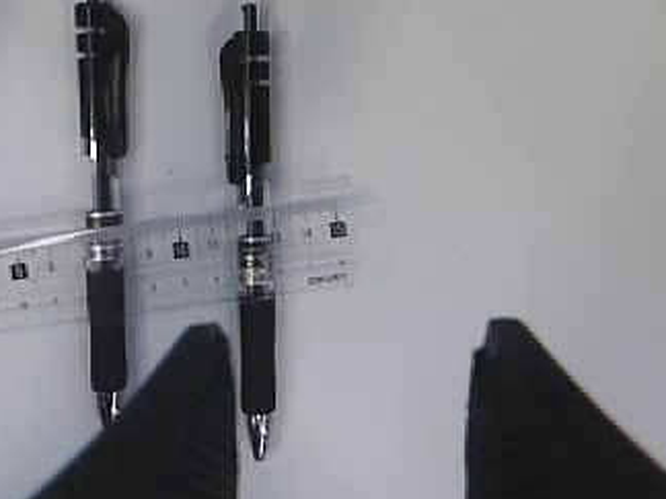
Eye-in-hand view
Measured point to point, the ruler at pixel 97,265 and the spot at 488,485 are 233 millimetres apart.
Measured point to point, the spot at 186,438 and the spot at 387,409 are 257 millimetres apart.
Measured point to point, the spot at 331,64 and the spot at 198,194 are 61 millimetres apart.
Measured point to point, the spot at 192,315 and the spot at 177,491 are 253 millimetres apart.
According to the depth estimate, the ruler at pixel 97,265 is 323 millimetres from the camera.
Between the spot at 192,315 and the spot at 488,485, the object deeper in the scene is the spot at 192,315.
